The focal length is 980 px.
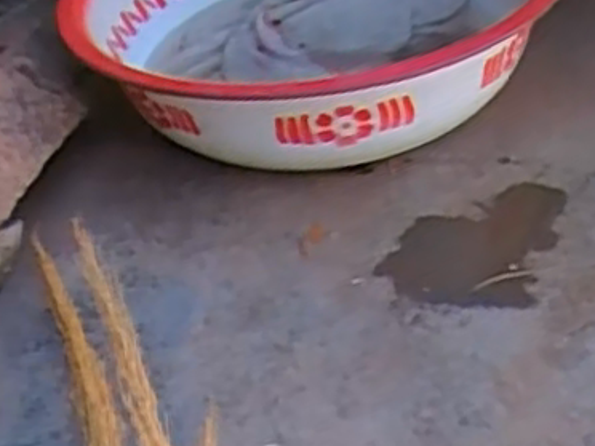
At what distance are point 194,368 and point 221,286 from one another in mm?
66

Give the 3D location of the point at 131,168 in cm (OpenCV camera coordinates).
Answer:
(-13.0, -4.3, 77.3)

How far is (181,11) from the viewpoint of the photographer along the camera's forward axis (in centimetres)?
90.6

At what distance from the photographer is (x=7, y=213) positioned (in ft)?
2.151

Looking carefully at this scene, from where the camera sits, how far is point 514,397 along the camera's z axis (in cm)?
55.6

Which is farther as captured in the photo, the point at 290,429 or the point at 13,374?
the point at 13,374

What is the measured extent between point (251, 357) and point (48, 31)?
429 millimetres

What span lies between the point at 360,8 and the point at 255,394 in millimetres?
415

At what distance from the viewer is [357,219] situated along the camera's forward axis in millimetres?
696

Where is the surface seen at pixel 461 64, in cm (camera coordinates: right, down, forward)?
(10.7, -10.4, 63.6)

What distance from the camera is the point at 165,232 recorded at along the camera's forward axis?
70.9cm

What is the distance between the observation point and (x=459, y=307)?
614 millimetres

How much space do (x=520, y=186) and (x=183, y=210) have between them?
0.248 meters

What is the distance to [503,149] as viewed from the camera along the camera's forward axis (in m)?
0.732

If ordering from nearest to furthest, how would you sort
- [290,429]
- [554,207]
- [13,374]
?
[290,429]
[13,374]
[554,207]

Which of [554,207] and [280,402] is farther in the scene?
[554,207]

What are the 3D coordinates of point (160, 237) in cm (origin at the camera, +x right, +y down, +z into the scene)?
(-9.8, 1.0, 70.7)

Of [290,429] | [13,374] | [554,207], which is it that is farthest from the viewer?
[554,207]

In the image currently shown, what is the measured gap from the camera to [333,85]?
0.618m

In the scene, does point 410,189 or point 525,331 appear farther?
point 410,189

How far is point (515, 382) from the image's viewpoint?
0.564 m

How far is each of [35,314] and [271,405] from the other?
0.616 feet

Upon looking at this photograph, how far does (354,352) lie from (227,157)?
0.193 metres
